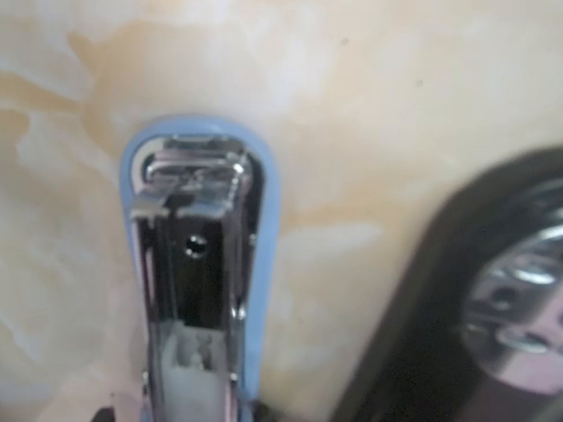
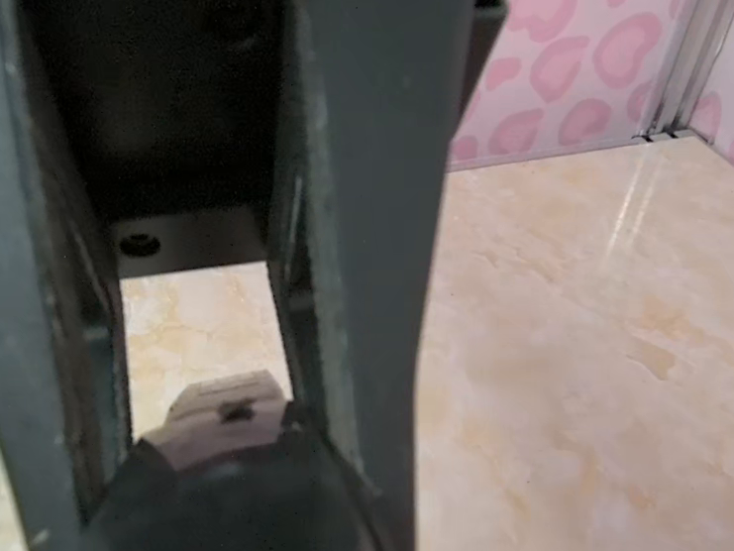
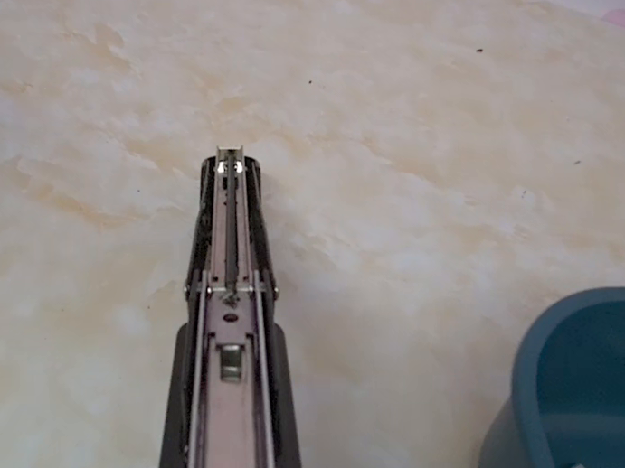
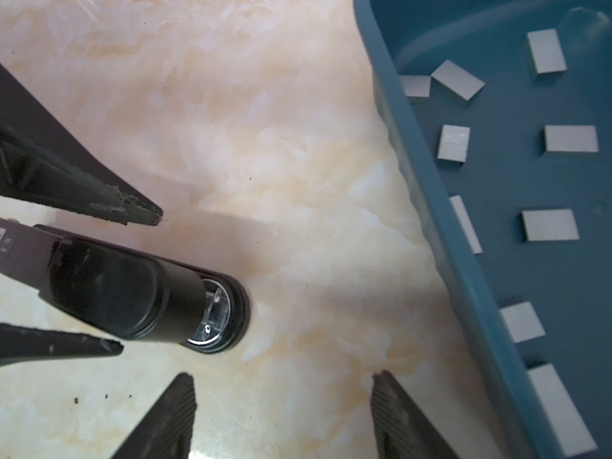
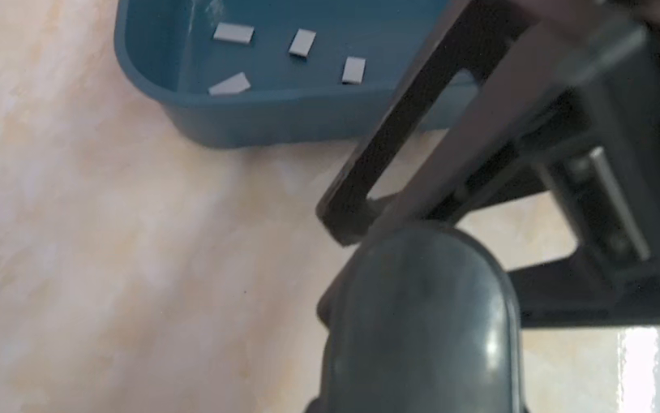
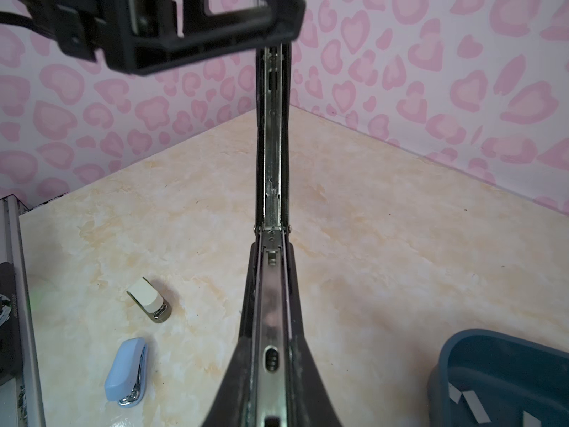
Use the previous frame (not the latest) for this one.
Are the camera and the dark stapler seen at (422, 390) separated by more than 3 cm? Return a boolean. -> True
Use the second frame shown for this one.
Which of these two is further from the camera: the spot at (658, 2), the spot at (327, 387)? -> spot at (658, 2)
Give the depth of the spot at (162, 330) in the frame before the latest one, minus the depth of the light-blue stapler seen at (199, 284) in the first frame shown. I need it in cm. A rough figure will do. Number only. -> 24
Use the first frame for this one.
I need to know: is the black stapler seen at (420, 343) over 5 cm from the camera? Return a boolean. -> True
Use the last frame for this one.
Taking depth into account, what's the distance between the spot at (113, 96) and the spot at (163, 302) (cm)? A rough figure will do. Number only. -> 50
